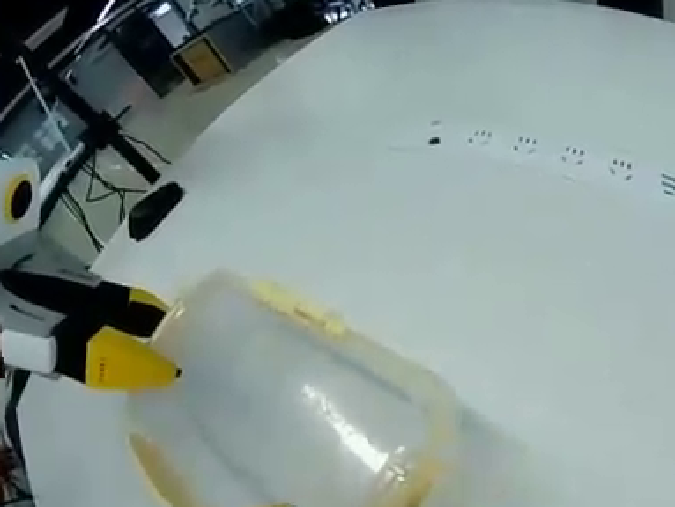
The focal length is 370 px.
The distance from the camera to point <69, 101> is 0.593 m.
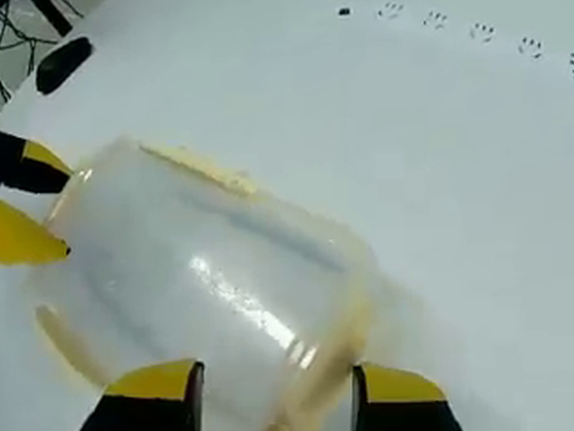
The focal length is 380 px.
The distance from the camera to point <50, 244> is 0.163 m.
